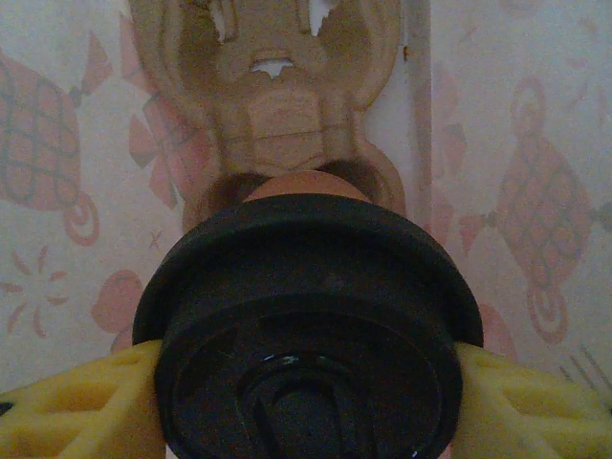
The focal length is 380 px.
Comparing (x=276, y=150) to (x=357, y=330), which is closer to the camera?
(x=357, y=330)

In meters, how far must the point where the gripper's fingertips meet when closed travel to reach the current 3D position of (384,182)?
0.103

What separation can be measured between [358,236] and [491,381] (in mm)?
38

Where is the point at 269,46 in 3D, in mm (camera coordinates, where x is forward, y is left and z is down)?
(167, 16, -82)

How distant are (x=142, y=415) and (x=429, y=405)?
59 mm

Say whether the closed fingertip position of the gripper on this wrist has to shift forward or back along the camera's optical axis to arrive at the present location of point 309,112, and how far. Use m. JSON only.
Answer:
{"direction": "forward", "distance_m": 0.066}

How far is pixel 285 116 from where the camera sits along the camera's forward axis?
0.161 meters

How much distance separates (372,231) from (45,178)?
187 mm

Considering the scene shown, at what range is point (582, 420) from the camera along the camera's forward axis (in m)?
0.062

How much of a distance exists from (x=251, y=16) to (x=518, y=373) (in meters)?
0.163

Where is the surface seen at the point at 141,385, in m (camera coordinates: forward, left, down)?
(0.072, 0.032, 0.030)

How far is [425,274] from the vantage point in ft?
0.269

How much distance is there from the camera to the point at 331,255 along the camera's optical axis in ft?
0.241

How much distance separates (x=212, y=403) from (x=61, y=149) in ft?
0.551

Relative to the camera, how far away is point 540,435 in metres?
0.057

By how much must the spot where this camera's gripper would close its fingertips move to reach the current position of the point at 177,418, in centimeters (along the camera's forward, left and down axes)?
(-1.7, 2.8, 0.6)

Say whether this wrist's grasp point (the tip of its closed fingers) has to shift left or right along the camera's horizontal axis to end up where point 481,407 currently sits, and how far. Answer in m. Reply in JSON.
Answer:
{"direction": "right", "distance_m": 0.034}

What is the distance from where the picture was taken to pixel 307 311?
67 millimetres

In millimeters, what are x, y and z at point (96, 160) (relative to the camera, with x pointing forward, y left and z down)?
(186, 104, -35)

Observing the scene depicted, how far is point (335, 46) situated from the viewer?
0.546 feet

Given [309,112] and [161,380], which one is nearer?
[161,380]

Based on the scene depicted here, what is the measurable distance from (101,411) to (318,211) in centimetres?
5.2

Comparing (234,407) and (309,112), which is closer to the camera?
(234,407)

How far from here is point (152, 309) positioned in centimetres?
8.5

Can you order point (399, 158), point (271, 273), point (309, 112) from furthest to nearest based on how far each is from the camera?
point (399, 158)
point (309, 112)
point (271, 273)

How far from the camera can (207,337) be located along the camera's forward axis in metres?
0.069

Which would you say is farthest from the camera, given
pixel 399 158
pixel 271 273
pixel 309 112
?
pixel 399 158
